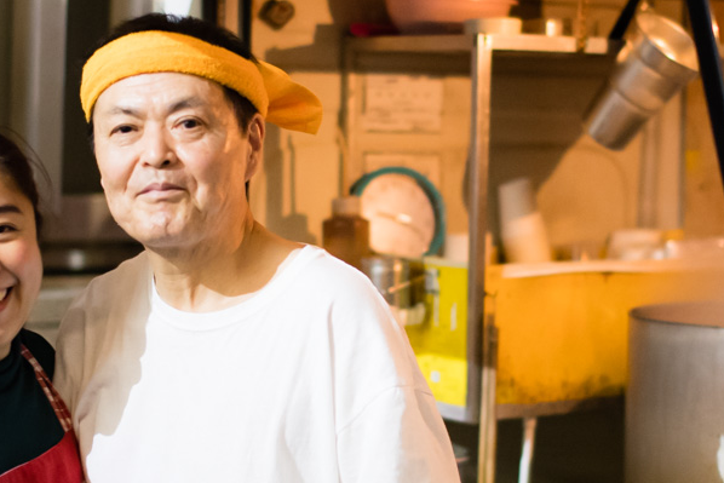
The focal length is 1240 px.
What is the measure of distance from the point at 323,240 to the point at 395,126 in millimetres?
537

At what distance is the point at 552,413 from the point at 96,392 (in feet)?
5.63

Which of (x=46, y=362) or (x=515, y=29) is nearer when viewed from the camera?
(x=46, y=362)

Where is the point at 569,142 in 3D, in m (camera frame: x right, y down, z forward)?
(0.70, -0.33, 4.13)

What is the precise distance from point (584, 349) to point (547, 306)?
19cm

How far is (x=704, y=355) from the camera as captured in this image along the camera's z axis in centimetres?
246

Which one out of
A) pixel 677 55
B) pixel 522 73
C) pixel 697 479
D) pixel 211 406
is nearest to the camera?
pixel 211 406

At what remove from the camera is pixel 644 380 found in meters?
2.61

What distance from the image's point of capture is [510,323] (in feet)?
10.4

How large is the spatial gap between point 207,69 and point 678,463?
4.50ft

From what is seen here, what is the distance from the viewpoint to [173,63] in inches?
65.4

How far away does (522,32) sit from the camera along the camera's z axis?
3425mm

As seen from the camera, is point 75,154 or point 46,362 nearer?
point 46,362

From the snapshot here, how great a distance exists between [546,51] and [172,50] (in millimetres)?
1724

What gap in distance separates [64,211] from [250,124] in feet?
4.35

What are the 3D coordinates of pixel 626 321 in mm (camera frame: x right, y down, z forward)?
(740, 223, 3437)

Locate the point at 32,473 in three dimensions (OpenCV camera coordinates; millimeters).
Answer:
(-451, 318, 1715)

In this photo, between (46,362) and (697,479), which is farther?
(697,479)

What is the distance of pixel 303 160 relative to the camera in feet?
11.3

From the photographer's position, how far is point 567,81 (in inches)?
161

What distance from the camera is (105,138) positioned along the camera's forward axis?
5.58 ft

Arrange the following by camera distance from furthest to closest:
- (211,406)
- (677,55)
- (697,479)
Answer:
(677,55)
(697,479)
(211,406)

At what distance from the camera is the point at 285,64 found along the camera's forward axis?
3470 mm
